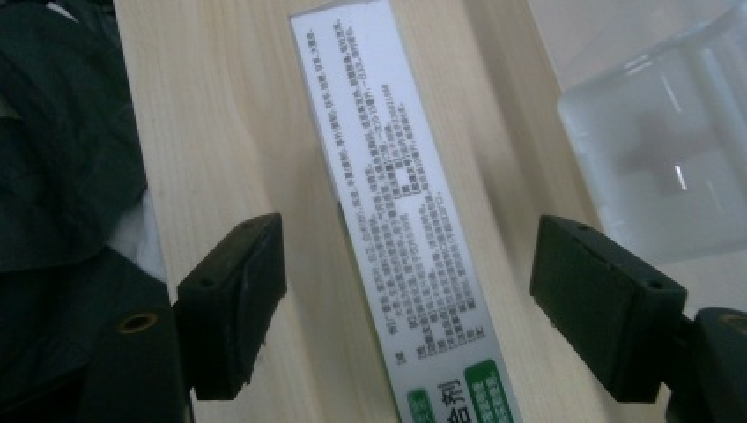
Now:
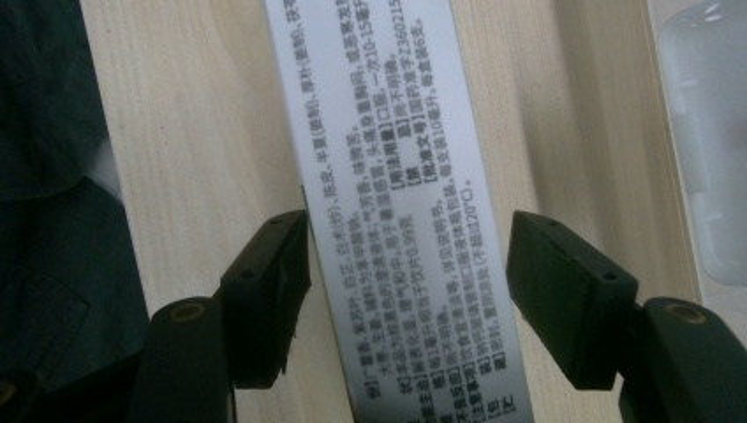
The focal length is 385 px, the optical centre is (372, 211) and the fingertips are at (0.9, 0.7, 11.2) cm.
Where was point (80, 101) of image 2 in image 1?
[106, 180]
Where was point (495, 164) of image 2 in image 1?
[463, 204]
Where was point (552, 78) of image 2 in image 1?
[498, 137]
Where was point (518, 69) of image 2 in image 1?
[472, 132]
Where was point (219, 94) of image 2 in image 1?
[241, 164]
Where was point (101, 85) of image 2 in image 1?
[145, 162]
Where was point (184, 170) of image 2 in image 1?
[212, 224]
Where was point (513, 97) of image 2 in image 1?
[471, 153]
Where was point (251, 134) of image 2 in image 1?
[267, 194]
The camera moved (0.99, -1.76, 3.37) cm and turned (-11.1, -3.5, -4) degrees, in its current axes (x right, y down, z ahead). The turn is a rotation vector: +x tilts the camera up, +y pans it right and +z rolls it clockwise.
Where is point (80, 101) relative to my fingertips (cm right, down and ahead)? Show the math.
In image 1: (106, 180)
Lens distortion: small
Without the rotation = (106, 180) rotated by (11.1, 3.5, 4) degrees = (135, 88)
Shift in x = 135 − 80 = 55 px
Pixels from centre = 135 − 372 = -237 px
Depth = (focal length × move right − pixels from centre × move ahead) / shift = (385 × 0.99 − (-237) × 3.37) / 55 = (381.15 − (-798.69)) / 55 = 1179.84 / 55 = 21.5 cm
Right of the camera ≈ -16.6 cm
Down from the camera ≈ -6.2 cm
From the fingertips = (right, down, depth) − fingertips = (-16.6, -6.2, 21.5) − (0.9, 0.7, 11.2) = (-17.5, -6.9, 10.3) cm
Would the fingertips close on that exact spot? no
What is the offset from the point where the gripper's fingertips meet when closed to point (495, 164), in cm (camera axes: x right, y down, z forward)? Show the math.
In image 1: (463, 204)
Lens distortion: small
Without the rotation = (463, 204) rotated by (11.1, 3.5, 4) degrees = (493, 135)
Shift in y = 135 − 164 = -29 px
Pixels from centre = 135 − 211 = -76 px
Depth = (focal length × move down − pixels from centre × move ahead) / shift = (385 × (-1.76) − (-76) × 3.37) / (-29) = (-677.6 − (-256.12)) / (-29) = -421.48 / (-29) = 14.5 cm
Right of the camera = (x − centre x) × depth / focal length = (495 − 372) × 14.5 / 385 = 4.6 cm
Down from the camera = (y − centre y) × depth / focal length = (164 − 211) × 14.5 / 385 = -1.8 cm
From the fingertips = (right, down, depth) − fingertips = (4.6, -1.8, 14.5) − (0.9, 0.7, 11.2) = (3.7, -2.5, 3.3) cm
Would the fingertips close on that exact spot? no
